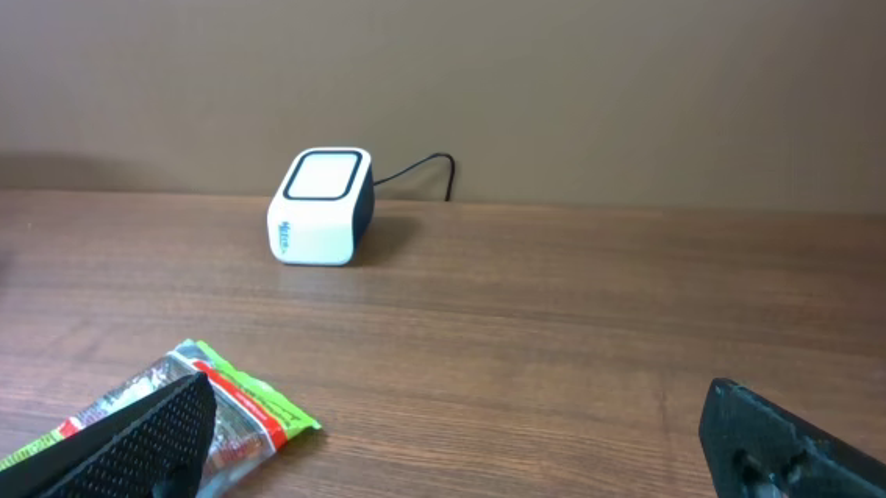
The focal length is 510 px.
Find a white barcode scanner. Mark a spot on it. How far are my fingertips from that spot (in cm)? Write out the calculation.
Where the fingertips would meet: pixel (456, 401), depth: about 9.5 cm
White barcode scanner: pixel (322, 206), depth: about 49.7 cm
Forward = object depth - fingertip depth = 49.7 - 9.5 = 40.2 cm
Right of the fingertips: about -13.2 cm
Down from the fingertips: about -4.3 cm
Total distance = sqrt(forward^2 + right^2 + down^2) = sqrt(40.2^2 + (-13.2)^2 + (-4.3)^2) = 42.5 cm
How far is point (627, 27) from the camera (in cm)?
52.5
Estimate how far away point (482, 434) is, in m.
0.316
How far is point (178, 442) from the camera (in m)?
0.083
